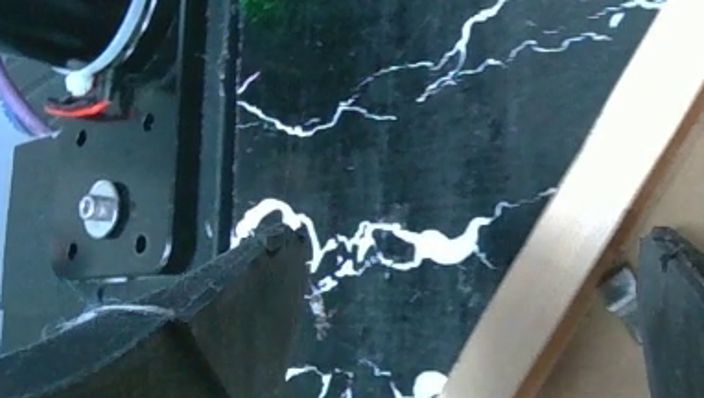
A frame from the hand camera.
<question>How much more distant from the viewpoint is the surface at 76,170 than the surface at 176,257, in millimeters?</question>
<answer>My estimate is 43 millimeters.</answer>
<question>The surface at 621,387 and the surface at 87,118: which is further from the camera?</question>
<answer>The surface at 87,118 sits farther back.</answer>
<question>In three-dimensional space, how far apart are the surface at 214,39 and the surface at 369,115, in millimeters?</question>
<answer>It's about 77 millimeters.</answer>
<question>Could you check which is nearer to the camera, the surface at 214,39 or the surface at 369,115?</question>
<answer>The surface at 369,115 is closer.</answer>
<question>Camera-to-surface at 478,214 range, in millimeters?</question>
<answer>I'd say 189 millimeters.</answer>
<question>What distance separates the surface at 76,170 from the surface at 478,214, in millimeters?</question>
<answer>Estimated: 172 millimeters.</answer>
